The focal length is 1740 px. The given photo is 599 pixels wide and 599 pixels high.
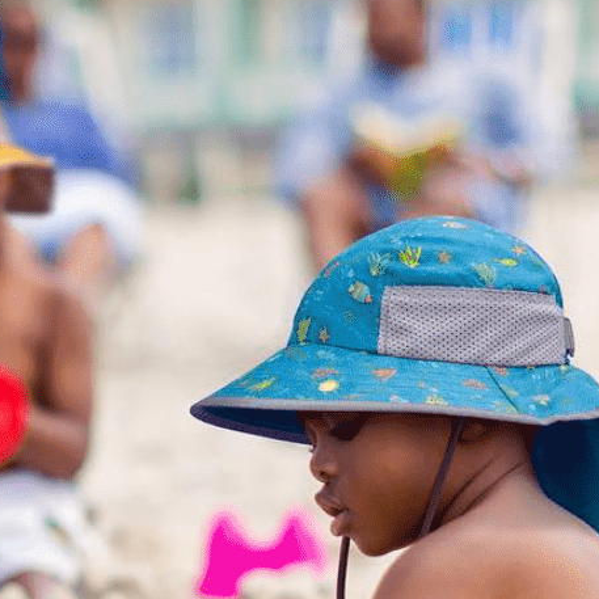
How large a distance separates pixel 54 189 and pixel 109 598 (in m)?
0.85

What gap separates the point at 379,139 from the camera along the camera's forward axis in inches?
212

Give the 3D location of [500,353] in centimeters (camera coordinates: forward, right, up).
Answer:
(158, 18, -5)

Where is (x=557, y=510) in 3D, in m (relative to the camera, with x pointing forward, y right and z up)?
(1.63, 0.24, -0.20)

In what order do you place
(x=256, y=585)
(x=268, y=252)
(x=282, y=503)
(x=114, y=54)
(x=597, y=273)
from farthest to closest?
1. (x=114, y=54)
2. (x=268, y=252)
3. (x=597, y=273)
4. (x=282, y=503)
5. (x=256, y=585)

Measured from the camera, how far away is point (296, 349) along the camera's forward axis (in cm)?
162

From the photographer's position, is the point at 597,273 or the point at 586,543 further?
the point at 597,273

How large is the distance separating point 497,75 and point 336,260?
4.07 m

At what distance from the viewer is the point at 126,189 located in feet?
17.4

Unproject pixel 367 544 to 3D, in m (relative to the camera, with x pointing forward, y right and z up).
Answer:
(1.63, 0.06, -0.23)

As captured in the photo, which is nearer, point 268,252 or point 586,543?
point 586,543

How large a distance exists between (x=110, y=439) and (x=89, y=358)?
6.40ft

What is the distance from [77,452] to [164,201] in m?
9.04

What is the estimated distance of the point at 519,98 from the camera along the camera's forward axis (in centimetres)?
561

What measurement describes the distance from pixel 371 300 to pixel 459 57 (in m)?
5.36

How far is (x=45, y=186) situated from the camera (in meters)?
3.20

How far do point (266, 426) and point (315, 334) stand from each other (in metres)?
0.23

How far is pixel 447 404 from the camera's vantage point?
1521mm

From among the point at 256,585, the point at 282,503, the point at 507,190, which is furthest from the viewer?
the point at 507,190

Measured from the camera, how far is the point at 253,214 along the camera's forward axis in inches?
454

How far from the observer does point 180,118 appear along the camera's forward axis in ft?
64.5

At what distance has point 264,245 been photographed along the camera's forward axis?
32.0 feet

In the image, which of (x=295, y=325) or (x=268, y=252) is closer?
(x=295, y=325)
